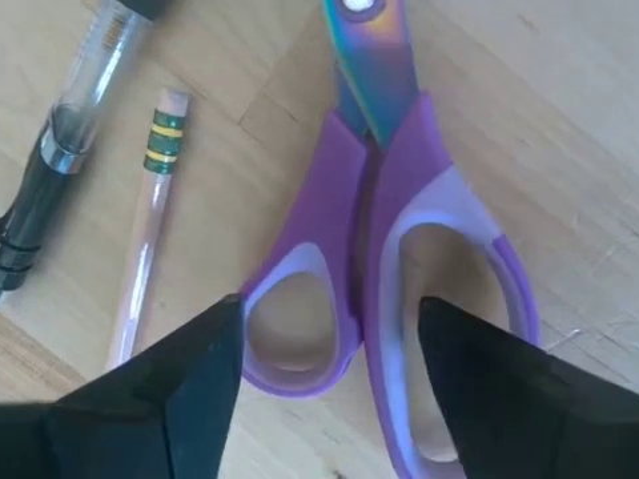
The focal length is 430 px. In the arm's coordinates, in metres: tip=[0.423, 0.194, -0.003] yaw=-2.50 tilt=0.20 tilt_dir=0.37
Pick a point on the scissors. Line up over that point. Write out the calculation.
Scissors: pixel (382, 112)
Going straight down, the gripper lands at: (333, 311)
Offset right in the image ≈ 0.009 m
Offset up in the image ≈ 0.049 m
Image right, in the arm's axes = (cos(yaw), sin(yaw)) = (cos(-2.50), sin(-2.50)) = (-0.801, -0.598)
Image up, in the arm's axes = (-sin(yaw), cos(yaw)) = (0.598, -0.801)
Move = offset right * image right + offset up * image up = 0.009 * (-0.801, -0.598) + 0.049 * (0.598, -0.801) = (0.022, -0.045) m
Target = tip + move = (0.423, 0.194) + (0.022, -0.045) = (0.445, 0.149) m
Distance to move = sqrt(0.022^2 + (-0.045)^2) = 0.050 m
Lined up already (within 0.02 m)? 0.050 >= 0.02, so no
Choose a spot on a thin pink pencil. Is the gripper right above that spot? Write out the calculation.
Thin pink pencil: pixel (169, 113)
Going straight down, the gripper lands at: (333, 311)
Offset right in the image ≈ -0.038 m
Offset up in the image ≈ 0.049 m
Image right, in the arm's axes = (cos(yaw), sin(yaw)) = (cos(-2.50), sin(-2.50)) = (-0.801, -0.598)
Image up, in the arm's axes = (-sin(yaw), cos(yaw)) = (0.598, -0.801)
Move = offset right * image right + offset up * image up = -0.038 * (-0.801, -0.598) + 0.049 * (0.598, -0.801) = (0.060, -0.017) m
Target = tip + move = (0.423, 0.194) + (0.060, -0.017) = (0.483, 0.177) m
Distance to move = sqrt(0.060^2 + (-0.017)^2) = 0.062 m
Lined up (within 0.02 m)? 0.062 >= 0.02, so no
